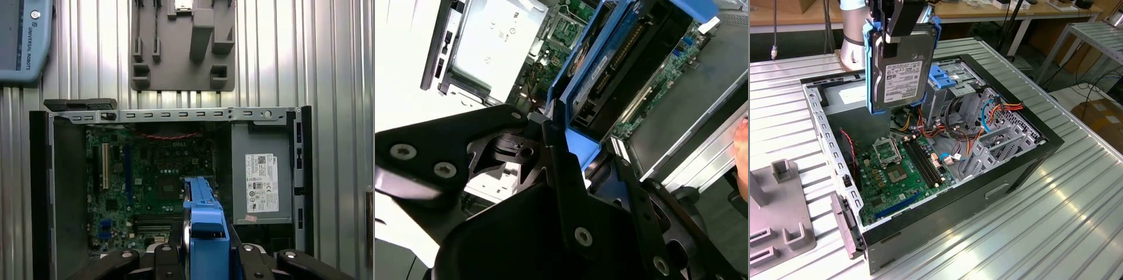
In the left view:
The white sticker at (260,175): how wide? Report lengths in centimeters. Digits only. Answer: 4.2
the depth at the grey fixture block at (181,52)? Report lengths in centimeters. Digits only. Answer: 45.8
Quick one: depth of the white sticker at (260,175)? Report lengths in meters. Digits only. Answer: 0.306
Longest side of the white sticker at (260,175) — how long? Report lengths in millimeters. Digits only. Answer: 77
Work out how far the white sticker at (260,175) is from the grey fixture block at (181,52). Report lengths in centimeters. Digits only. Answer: 29.1
